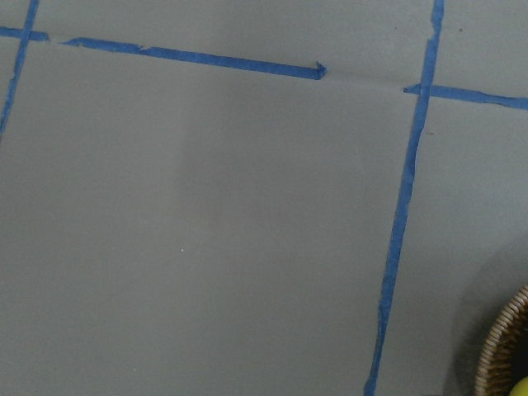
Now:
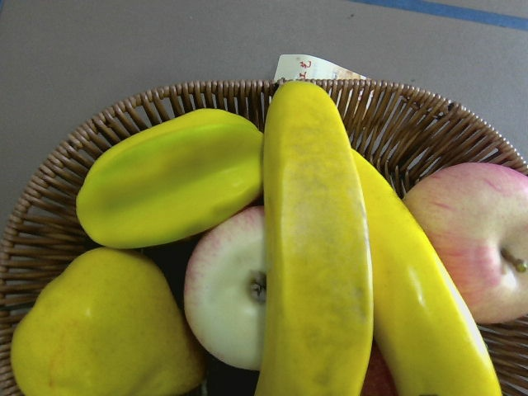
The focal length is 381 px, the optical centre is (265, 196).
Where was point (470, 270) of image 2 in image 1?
out of view
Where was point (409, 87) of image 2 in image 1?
out of view
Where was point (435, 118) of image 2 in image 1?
out of view
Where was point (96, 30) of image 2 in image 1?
[497, 169]
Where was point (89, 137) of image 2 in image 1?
out of view
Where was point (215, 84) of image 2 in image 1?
out of view
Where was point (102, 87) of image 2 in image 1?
[504, 218]
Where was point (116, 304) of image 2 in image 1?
out of view
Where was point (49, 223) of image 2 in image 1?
[504, 344]
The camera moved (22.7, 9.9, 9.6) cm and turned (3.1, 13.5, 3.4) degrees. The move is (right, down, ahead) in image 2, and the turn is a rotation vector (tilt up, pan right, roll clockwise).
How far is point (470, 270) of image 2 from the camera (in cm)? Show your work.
Same point in image 1: out of view, so can't triangulate
Depth ≈ 17.4 cm
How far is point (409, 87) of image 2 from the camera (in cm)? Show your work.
Same point in image 1: out of view, so can't triangulate
Depth ≈ 22.4 cm
